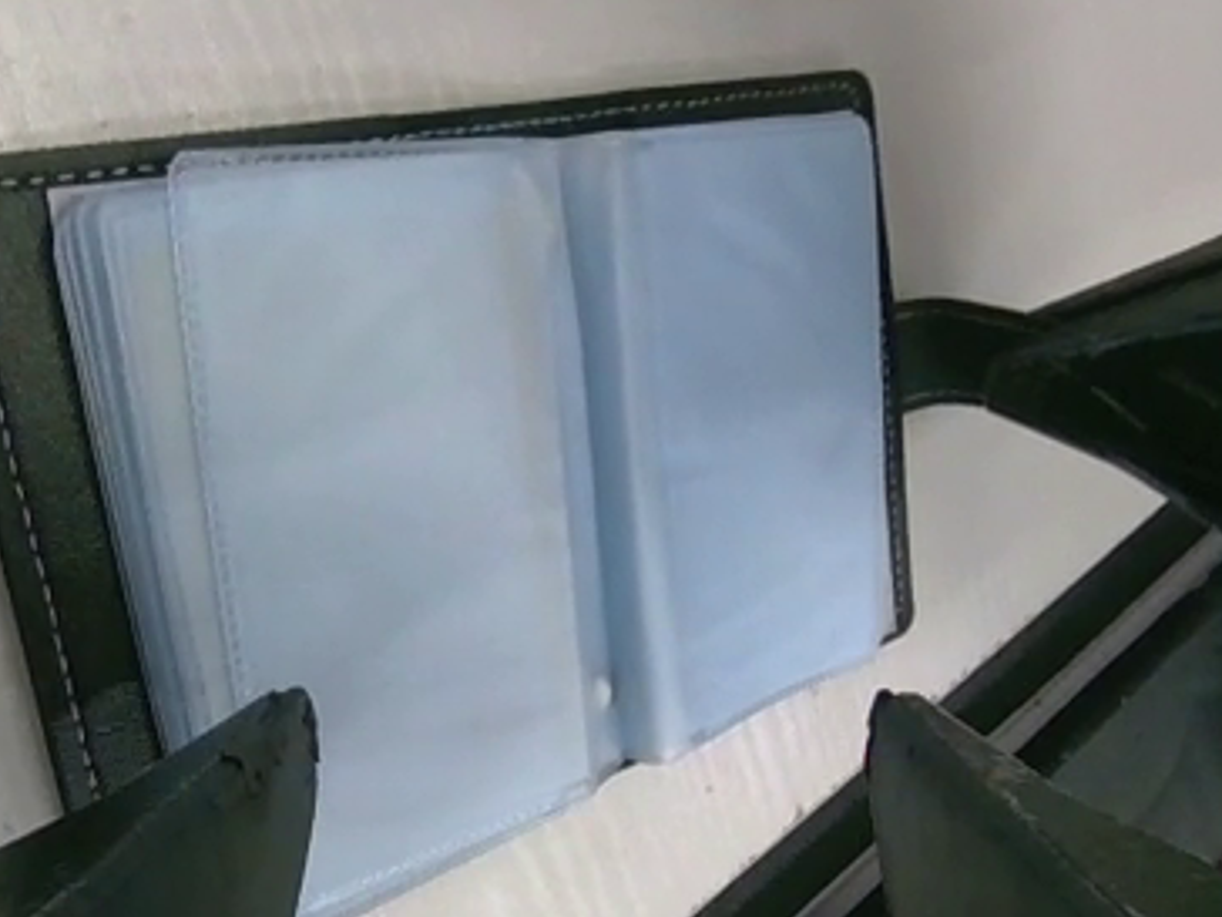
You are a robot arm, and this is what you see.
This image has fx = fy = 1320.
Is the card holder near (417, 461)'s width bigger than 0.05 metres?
yes
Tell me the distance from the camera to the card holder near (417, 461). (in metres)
0.174
